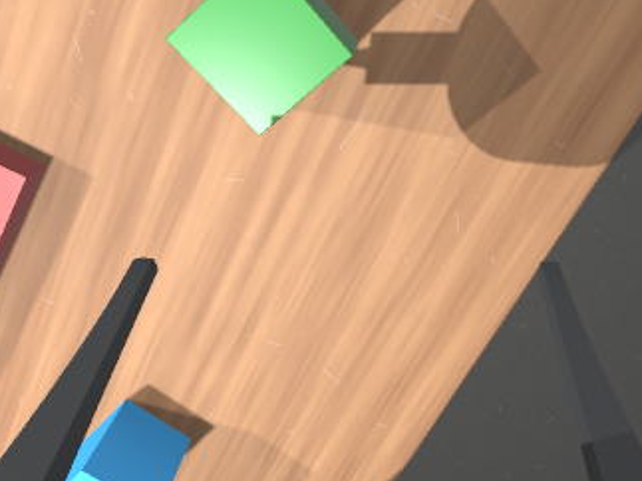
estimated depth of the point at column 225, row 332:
25.8 centimetres.
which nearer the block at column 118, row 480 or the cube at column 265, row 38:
The cube.
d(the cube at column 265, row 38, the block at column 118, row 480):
20.4 centimetres.
